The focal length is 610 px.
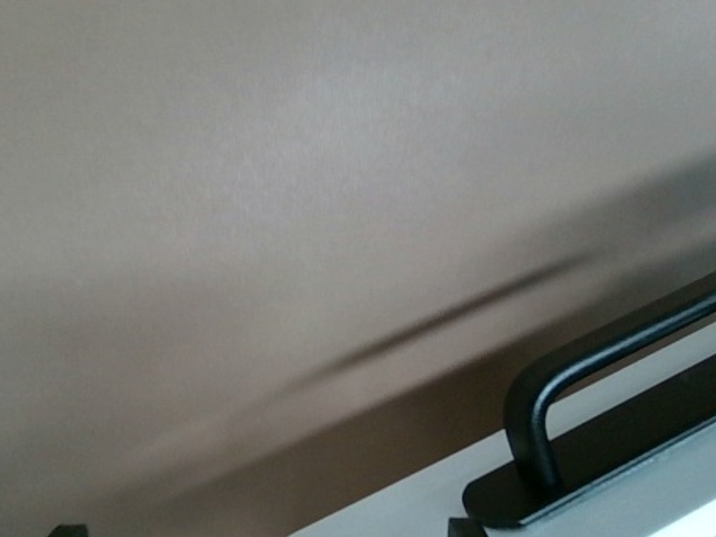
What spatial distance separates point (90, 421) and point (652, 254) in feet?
1.079

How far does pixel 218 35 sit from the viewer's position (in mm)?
285

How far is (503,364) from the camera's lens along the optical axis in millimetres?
349

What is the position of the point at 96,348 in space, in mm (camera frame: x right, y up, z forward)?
(-124, -38, 277)

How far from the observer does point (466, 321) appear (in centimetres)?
33.9

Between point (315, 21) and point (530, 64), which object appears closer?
point (315, 21)

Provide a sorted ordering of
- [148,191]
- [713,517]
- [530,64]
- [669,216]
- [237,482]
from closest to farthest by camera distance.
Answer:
[713,517] → [148,191] → [237,482] → [530,64] → [669,216]

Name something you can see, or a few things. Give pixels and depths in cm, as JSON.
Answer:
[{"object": "handle", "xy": [650, 324], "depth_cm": 19.5}]

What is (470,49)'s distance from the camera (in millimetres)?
327

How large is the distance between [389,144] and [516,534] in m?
0.199

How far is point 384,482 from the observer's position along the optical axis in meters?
0.330

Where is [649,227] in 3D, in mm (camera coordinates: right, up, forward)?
(171, 23, 373)

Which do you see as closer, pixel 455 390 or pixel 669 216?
pixel 455 390

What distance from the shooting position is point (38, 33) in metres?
0.260

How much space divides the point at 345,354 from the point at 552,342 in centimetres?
12.5

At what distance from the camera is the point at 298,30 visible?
0.297 meters

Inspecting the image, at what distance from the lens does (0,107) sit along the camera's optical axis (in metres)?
0.257

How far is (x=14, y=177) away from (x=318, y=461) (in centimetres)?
20.3
